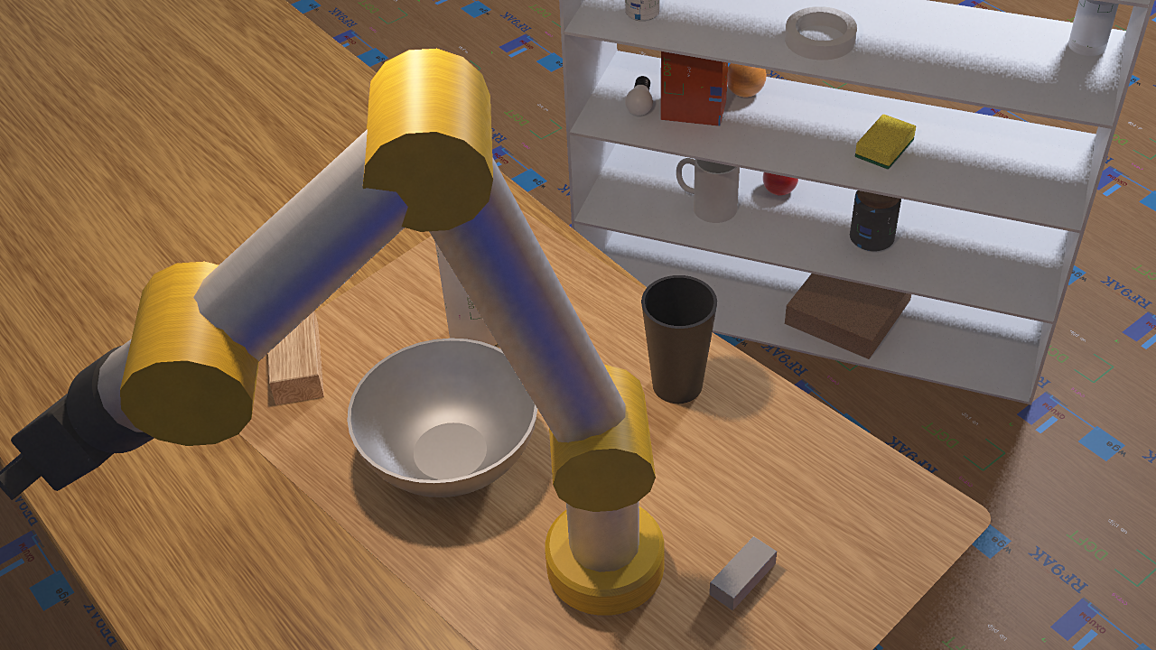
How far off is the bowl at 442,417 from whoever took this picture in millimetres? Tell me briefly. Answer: It's 1229 mm away.
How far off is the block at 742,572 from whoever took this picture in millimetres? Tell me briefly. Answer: It's 1086 mm away.
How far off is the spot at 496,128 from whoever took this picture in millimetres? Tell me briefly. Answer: It's 2859 mm away.
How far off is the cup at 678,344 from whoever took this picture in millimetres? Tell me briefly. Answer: It's 1169 mm away.
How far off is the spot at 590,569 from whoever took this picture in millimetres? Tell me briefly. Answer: It's 1074 mm away.
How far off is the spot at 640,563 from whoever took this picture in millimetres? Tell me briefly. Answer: It's 1076 mm away.
